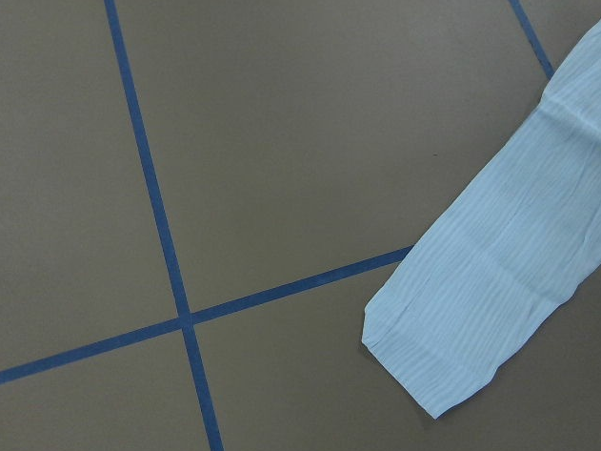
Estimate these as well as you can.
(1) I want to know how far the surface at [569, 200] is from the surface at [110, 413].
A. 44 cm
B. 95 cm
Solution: A.
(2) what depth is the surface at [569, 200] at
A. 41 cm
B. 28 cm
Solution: A.
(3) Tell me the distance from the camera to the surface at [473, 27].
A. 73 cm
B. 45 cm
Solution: B.
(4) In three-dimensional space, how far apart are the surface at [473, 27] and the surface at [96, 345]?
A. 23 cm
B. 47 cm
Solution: B.
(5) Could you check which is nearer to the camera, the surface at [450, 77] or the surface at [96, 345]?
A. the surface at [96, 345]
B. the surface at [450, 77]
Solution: A.
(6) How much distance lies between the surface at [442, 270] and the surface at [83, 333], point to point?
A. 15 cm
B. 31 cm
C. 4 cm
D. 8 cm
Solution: B.
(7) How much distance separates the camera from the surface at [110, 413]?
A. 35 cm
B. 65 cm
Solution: A.
